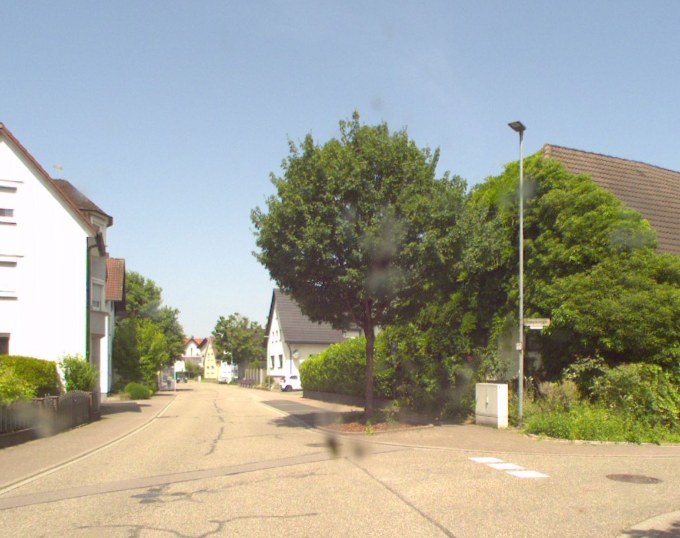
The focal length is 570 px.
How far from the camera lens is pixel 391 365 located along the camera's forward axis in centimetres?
2326

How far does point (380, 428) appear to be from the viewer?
1404 centimetres

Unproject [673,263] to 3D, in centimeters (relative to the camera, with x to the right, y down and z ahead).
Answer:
(806, -9, 1388)

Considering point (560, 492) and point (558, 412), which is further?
point (558, 412)

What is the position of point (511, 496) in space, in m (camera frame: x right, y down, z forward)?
(2.16, 2.79, 6.74)

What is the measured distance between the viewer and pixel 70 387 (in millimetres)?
18895

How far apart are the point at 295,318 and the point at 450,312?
33.8 m

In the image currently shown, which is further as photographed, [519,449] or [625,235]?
[625,235]

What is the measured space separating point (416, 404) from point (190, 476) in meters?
13.7

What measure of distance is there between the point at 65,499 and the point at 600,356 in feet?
42.2

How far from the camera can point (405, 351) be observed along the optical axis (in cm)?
2224

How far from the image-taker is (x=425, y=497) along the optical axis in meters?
6.59

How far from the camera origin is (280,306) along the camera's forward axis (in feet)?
180

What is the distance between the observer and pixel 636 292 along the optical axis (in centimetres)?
1391

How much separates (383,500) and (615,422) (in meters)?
8.56

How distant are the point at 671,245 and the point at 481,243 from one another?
665 cm

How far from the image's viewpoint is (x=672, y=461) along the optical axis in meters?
9.83

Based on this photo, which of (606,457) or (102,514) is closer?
(102,514)

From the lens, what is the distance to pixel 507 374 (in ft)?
63.8

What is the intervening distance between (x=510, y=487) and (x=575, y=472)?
6.09 feet

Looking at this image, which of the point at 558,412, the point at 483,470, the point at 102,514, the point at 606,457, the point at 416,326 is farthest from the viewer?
the point at 416,326

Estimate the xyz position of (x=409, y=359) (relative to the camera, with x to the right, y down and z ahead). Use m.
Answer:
(2.74, 3.48, 21.96)

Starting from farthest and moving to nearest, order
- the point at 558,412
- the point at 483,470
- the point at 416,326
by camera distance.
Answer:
the point at 416,326, the point at 558,412, the point at 483,470
